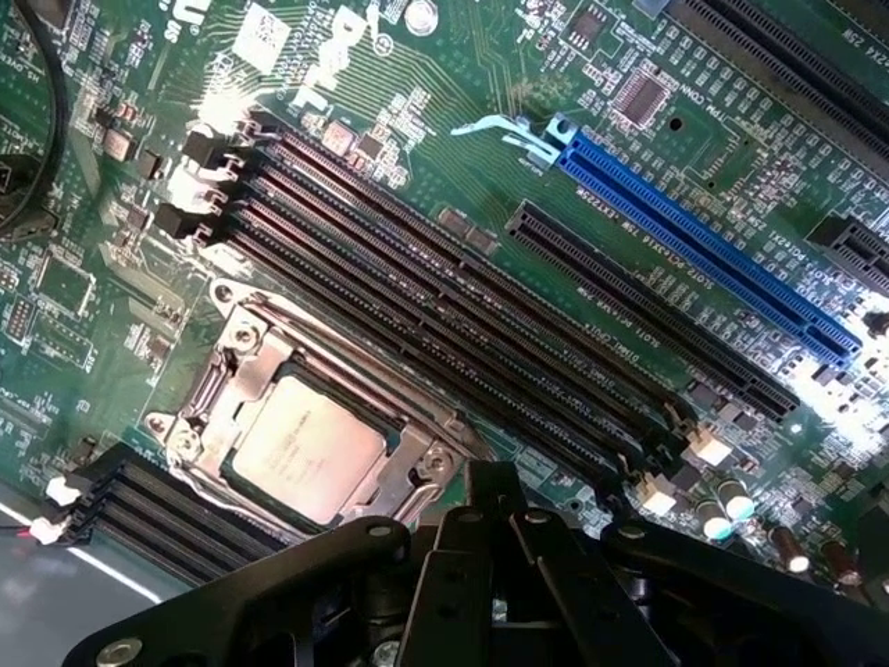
Is the width of the cpu above 0.89 in?
A. Yes
B. No
Answer: A. Yes
